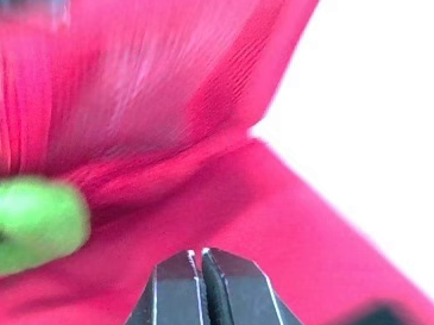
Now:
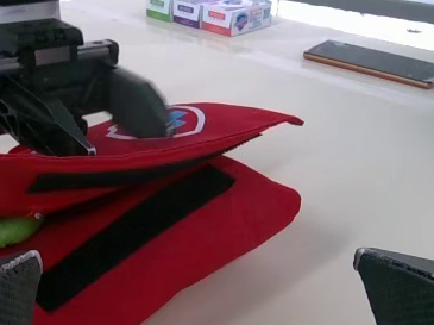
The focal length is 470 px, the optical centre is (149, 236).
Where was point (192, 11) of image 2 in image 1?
out of view
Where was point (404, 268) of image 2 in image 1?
on the gripper
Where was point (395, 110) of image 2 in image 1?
out of view
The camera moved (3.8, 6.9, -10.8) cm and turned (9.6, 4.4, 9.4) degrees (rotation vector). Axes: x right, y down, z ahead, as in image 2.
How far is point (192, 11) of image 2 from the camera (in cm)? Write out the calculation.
Match in image 1: out of view, so can't triangulate
Depth ≈ 69.0 cm
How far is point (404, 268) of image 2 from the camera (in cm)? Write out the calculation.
Match in image 1: it moves with the camera, so can't triangulate
Depth ≈ 8.4 cm
